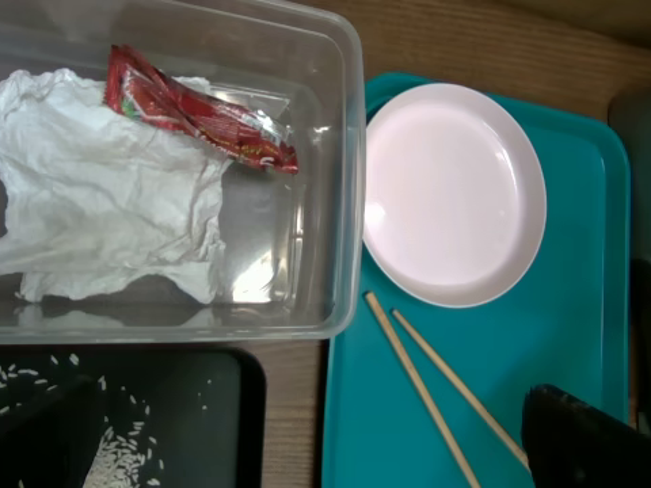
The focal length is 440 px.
offset fingertips→the red wrapper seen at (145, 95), gripper frame, all three axes
Reply in plain English. -> Move 109 mm to the left, 35 mm up and 225 mm forward.
